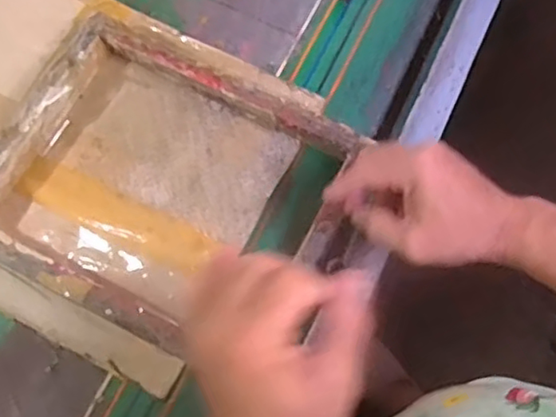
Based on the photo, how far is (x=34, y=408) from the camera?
1.846 feet

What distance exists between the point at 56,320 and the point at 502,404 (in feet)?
1.317

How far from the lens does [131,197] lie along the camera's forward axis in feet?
2.034

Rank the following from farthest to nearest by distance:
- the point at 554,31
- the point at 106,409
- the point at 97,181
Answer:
the point at 554,31 → the point at 97,181 → the point at 106,409

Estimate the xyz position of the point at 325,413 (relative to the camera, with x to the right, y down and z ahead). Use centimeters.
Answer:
(2.8, 11.8, 35.3)

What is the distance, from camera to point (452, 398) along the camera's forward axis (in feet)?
1.384

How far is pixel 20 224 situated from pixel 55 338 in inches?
4.97

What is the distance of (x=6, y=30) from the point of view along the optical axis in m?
0.676

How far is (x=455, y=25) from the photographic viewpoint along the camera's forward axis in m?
0.679

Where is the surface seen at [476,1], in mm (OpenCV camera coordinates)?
(229, -239, 689)

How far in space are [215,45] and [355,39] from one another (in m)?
0.158

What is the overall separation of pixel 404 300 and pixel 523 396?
3.545 ft

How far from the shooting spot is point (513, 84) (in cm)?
176.0

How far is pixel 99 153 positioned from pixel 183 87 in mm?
114

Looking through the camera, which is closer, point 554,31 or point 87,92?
point 87,92

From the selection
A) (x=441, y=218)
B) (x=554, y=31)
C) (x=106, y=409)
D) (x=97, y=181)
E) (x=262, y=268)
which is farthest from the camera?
(x=554, y=31)

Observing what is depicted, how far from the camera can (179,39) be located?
2.195 feet

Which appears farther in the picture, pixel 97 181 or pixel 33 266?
pixel 97 181

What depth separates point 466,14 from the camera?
0.686 metres

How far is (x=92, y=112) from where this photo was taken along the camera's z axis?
0.655 metres

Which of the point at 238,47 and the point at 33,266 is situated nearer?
the point at 33,266

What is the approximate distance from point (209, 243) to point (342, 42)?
10.87 inches

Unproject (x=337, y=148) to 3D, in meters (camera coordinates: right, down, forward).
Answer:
(0.059, -0.059, 0.600)
